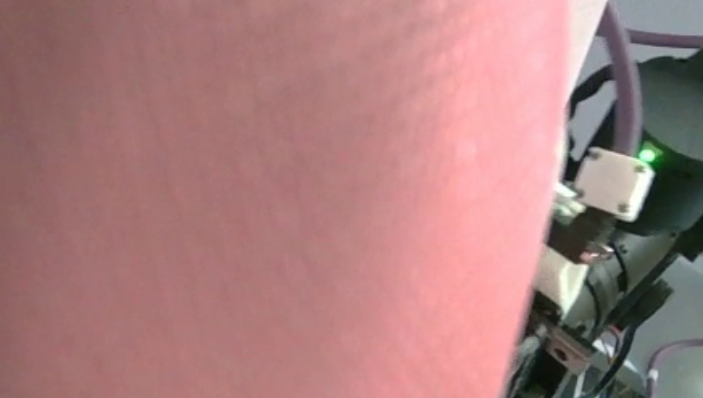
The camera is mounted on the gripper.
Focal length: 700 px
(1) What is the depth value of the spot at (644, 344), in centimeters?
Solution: About 66.2 centimeters
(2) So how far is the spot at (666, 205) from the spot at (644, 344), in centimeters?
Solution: About 43.4 centimeters
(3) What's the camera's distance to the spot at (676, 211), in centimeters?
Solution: About 28.2 centimeters
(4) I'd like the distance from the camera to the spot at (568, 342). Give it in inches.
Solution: About 10.9 inches
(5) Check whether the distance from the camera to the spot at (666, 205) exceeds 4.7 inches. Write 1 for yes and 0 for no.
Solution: 1
